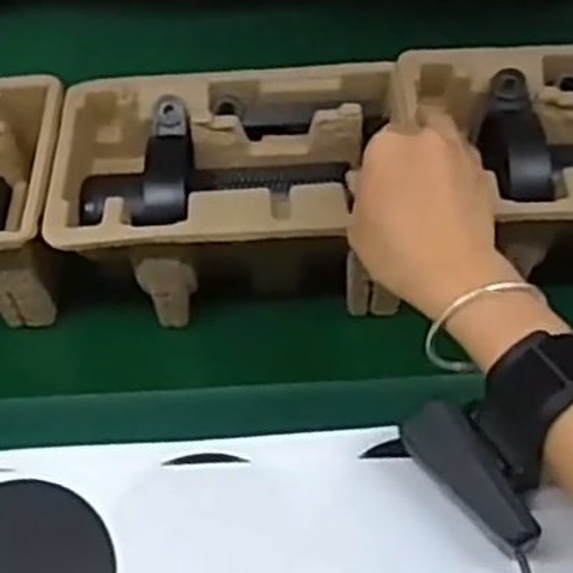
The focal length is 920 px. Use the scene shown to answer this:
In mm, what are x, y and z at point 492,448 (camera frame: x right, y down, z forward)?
(88, 69, 408)

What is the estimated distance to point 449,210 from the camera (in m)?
0.446

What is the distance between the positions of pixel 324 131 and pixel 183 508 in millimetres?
265

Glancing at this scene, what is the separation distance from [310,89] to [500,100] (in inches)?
4.86

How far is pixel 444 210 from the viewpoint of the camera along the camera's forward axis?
44.3cm

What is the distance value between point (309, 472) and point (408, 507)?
48mm

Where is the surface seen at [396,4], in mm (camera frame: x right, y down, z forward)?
(104, -267, 853)

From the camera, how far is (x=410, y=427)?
0.427 metres

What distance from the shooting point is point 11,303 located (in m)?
0.587

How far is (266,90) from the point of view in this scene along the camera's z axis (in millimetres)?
605

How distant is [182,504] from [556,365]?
0.587ft

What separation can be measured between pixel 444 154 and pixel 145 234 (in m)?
0.178

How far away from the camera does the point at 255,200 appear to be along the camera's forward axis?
53.6 centimetres

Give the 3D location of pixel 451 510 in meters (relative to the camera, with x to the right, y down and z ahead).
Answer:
(0.074, 0.100, 0.426)

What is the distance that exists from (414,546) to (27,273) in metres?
0.286

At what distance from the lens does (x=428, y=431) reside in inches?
16.58

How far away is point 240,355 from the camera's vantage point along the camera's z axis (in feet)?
2.153

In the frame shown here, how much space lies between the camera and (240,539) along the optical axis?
426 mm
